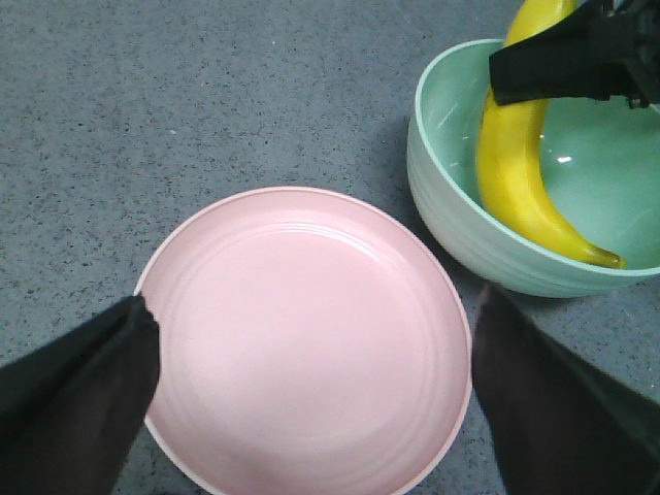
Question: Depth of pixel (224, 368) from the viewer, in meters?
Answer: 0.284m.

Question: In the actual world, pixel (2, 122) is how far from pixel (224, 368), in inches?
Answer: 9.5in.

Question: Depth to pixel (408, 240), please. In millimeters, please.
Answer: 338mm.

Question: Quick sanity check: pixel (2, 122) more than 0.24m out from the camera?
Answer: Yes.

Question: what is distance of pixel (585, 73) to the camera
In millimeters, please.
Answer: 267mm.

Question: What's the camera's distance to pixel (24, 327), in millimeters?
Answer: 280mm.

